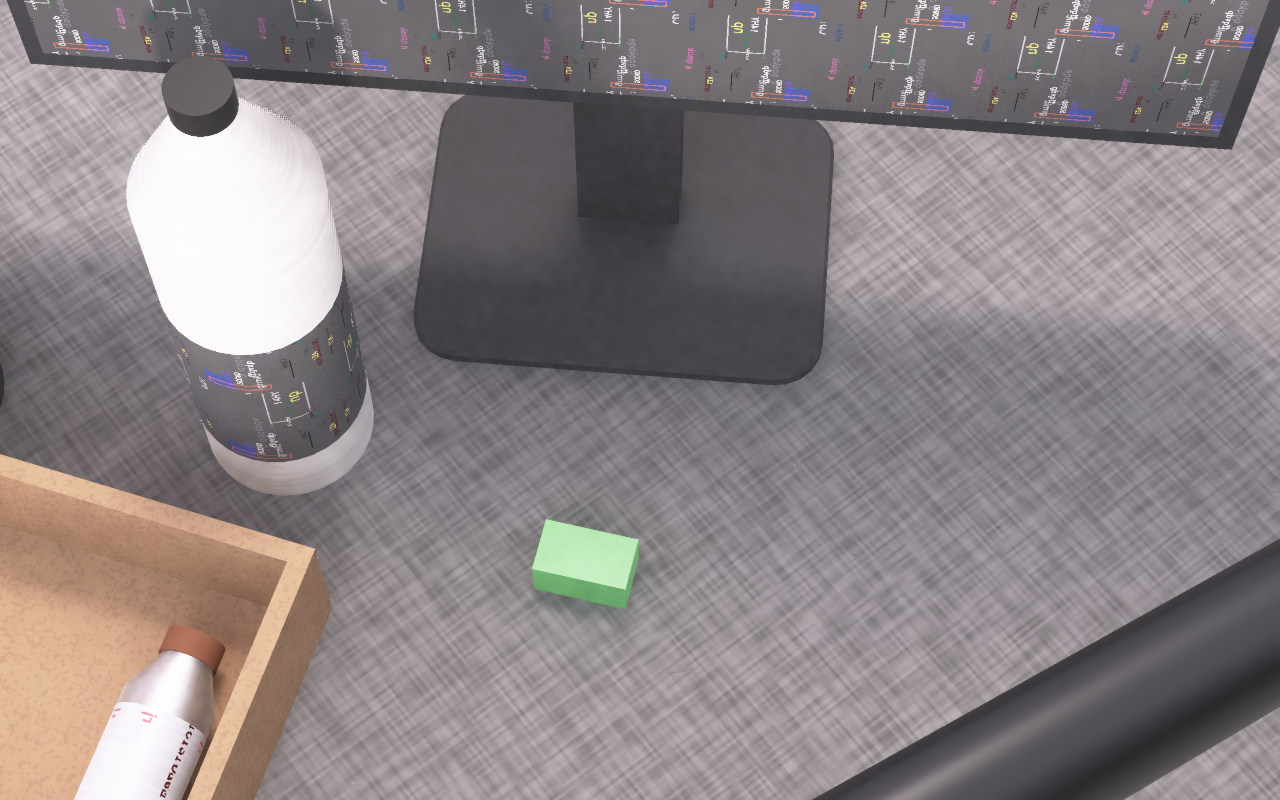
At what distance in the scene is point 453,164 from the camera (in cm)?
137.8

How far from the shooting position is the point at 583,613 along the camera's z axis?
1.267 m

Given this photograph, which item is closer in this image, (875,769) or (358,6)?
(875,769)

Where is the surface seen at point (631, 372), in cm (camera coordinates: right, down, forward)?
(-0.5, -1.5, 132.5)

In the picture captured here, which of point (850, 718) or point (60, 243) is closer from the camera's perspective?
point (850, 718)

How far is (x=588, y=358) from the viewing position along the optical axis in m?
1.322

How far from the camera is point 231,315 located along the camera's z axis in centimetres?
112.5

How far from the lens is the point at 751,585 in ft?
4.179

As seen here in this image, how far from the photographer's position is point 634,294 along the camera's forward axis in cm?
134.0

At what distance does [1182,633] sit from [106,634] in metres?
0.714

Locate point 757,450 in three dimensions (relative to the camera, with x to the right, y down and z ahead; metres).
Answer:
(0.062, 0.027, 1.309)

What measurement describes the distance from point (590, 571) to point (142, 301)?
0.981ft

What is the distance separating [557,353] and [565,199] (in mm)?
96

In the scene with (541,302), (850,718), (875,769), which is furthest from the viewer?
(541,302)

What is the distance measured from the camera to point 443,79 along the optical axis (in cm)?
123.7

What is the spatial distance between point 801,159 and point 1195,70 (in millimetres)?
267

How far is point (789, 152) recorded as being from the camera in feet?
4.532
